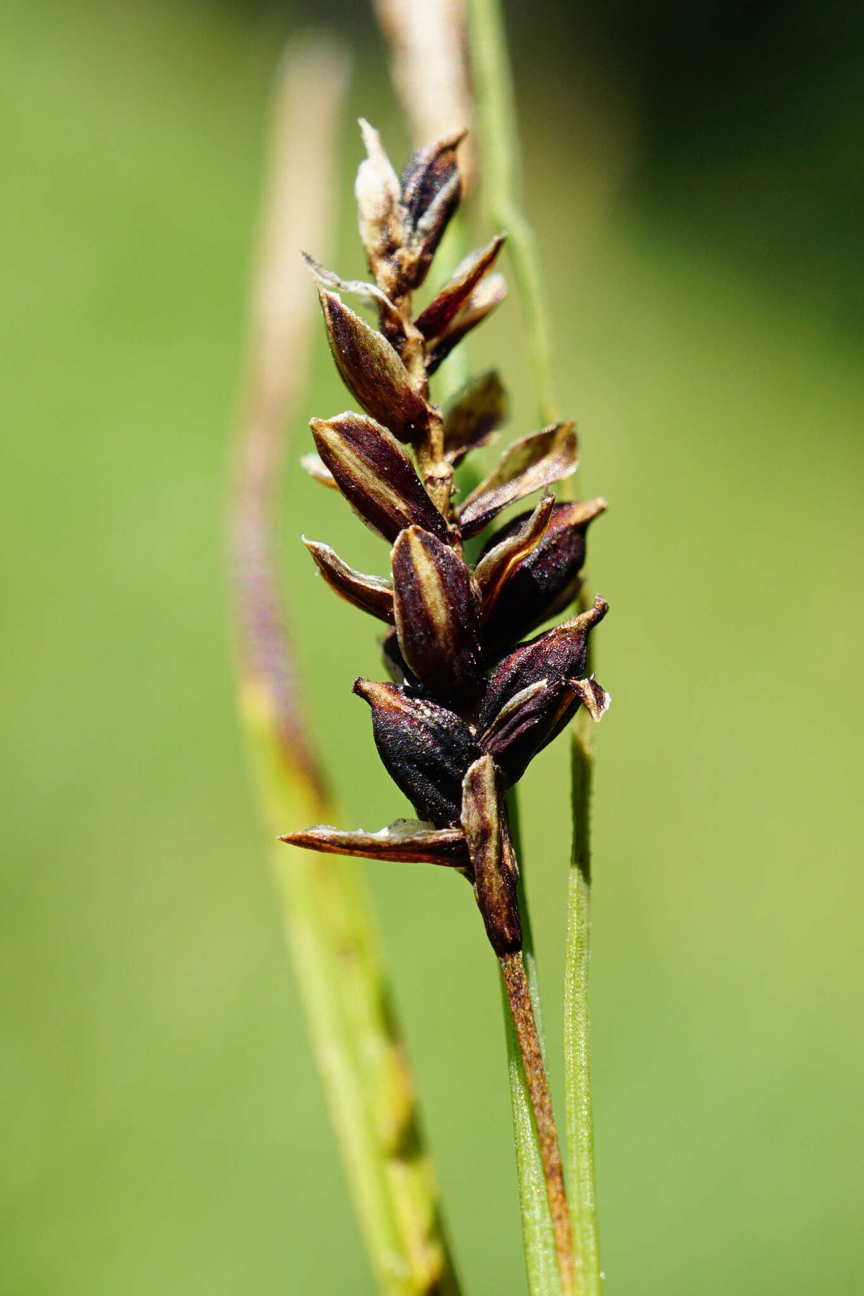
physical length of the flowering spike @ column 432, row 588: 1.7 cm
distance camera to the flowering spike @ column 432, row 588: 2.9 cm
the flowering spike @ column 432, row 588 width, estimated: 0.6 cm
